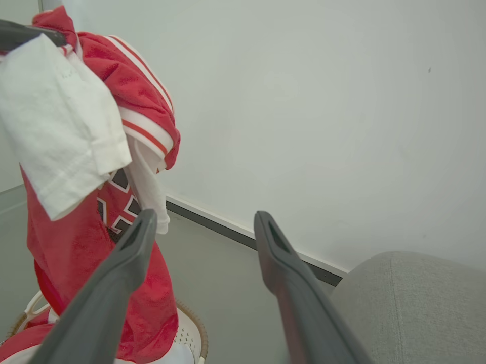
What's the minimum gripper opening that fits around the fabric at (39,85) (meters)?
Answer: 0.058
